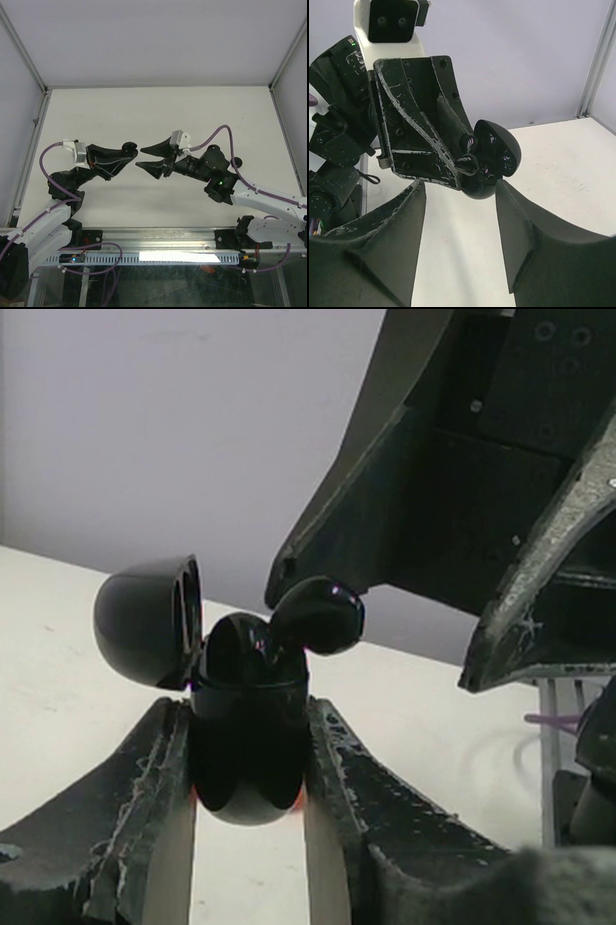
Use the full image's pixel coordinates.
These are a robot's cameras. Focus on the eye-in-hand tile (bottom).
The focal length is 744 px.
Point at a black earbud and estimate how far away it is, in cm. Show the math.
Location: (318, 615)
Endpoints: (278, 605), (363, 624)
Size in pixels = sqrt((363 - 278)**2 + (624 - 605)**2) = 87 px
Real size ~ 1.7 cm
Depth = focal length * real size / size in pixels = 744 * 1.7 / 87 = 14.5 cm
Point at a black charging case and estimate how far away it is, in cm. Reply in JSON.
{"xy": [250, 733], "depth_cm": 12.4}
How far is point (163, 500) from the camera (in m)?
0.910
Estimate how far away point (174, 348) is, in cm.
83.9
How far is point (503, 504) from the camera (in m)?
0.208
